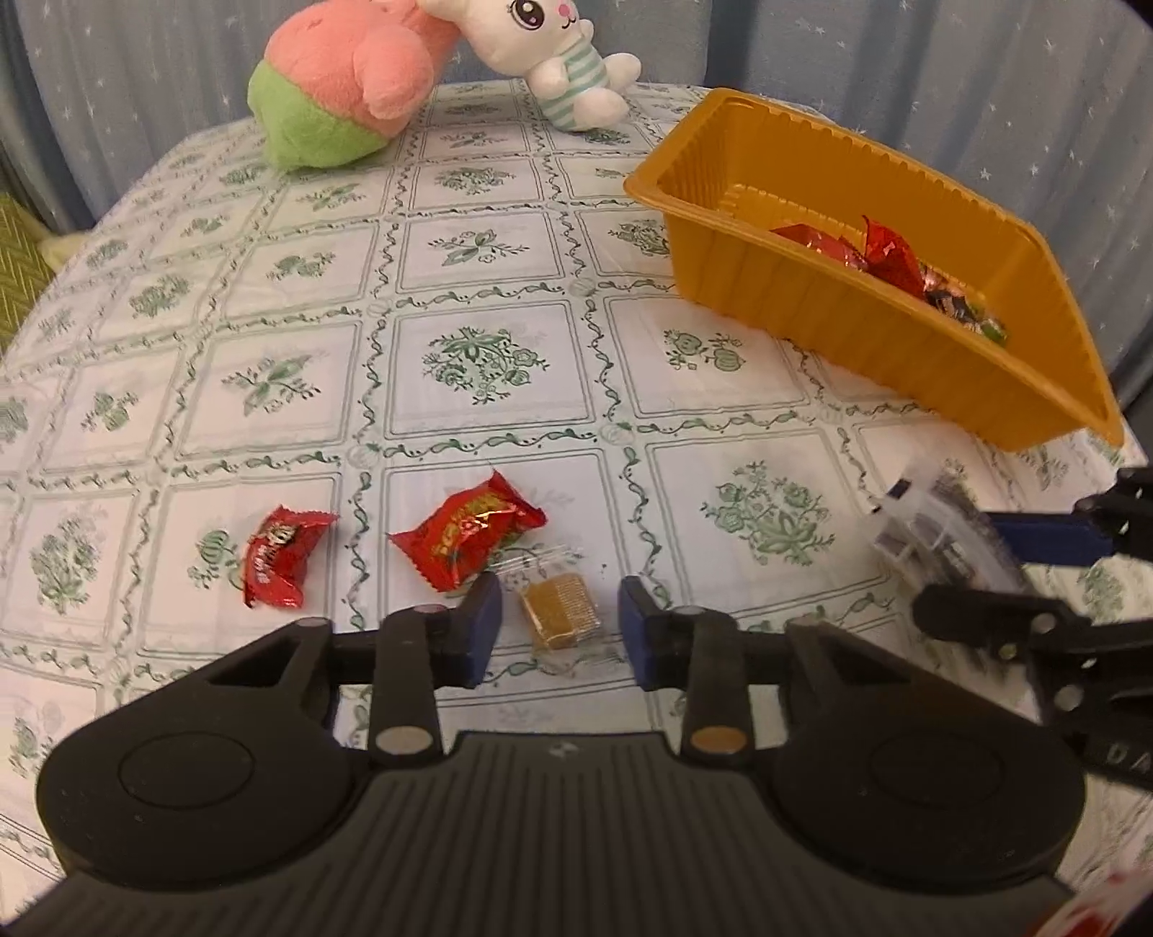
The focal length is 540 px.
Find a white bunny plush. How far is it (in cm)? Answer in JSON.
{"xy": [538, 40], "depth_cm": 30.6}
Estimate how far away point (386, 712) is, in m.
0.07
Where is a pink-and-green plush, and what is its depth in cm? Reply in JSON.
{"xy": [342, 76], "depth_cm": 26.2}
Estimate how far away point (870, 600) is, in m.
0.17
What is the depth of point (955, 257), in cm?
29.0
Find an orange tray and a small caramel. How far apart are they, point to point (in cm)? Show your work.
Orange tray: at (746, 167), depth ~ 32.4 cm
Small caramel: at (558, 606), depth ~ 15.5 cm
Gap in the image plane ~ 28.0 cm
Depth gap = 32.4 - 15.5 = 16.9 cm
Total distance = sqrt(gap in the image plane**2 + depth gap**2) = sqrt(28.0**2 + 16.9**2) = 32.7 cm
